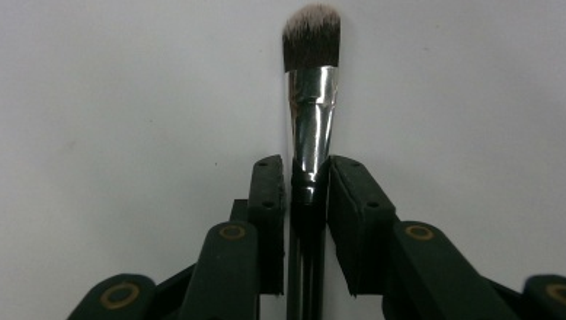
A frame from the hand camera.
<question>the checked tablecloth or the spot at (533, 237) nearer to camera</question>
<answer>no checked tablecloth in this image</answer>
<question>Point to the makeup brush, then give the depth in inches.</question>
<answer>(310, 76), 3.5 inches</answer>
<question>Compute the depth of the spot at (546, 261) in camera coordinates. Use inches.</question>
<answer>4.4</answer>
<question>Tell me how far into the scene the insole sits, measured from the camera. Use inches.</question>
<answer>no insole visible</answer>
